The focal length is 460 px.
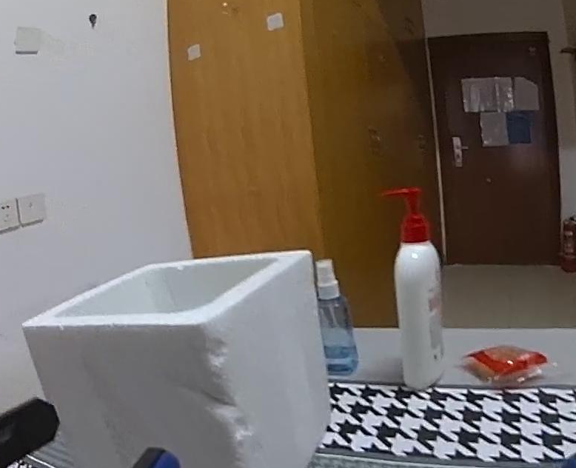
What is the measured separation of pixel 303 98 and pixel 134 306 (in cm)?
126.2

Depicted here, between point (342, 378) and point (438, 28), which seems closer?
point (342, 378)

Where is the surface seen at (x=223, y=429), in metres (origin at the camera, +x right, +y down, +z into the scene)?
(-0.040, 0.110, 0.242)

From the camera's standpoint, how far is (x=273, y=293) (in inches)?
12.14

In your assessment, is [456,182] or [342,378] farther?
[456,182]

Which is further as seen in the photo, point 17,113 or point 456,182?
point 456,182

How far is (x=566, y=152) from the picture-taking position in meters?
3.24

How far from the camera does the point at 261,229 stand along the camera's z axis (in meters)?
1.70

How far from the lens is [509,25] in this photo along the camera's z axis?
10.770 ft

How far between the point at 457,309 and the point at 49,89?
8.348 ft

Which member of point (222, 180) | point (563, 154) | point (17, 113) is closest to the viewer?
point (17, 113)

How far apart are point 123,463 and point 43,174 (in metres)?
1.21

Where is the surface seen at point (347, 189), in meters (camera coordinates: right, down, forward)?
(0.236, -0.183, 1.830)

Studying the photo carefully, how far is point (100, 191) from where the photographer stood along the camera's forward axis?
57.00 inches

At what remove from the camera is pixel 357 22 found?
79.47 inches

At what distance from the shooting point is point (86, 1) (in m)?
1.35

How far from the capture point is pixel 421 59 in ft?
11.18

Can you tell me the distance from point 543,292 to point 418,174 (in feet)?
4.00

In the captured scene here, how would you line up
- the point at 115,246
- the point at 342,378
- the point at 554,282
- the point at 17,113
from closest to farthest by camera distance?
the point at 342,378 < the point at 17,113 < the point at 115,246 < the point at 554,282

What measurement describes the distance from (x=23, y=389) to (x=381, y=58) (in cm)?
224.5

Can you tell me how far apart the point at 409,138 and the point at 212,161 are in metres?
1.58

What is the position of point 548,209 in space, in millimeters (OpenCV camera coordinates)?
(2163, -287, 3382)

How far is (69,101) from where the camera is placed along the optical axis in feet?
4.37
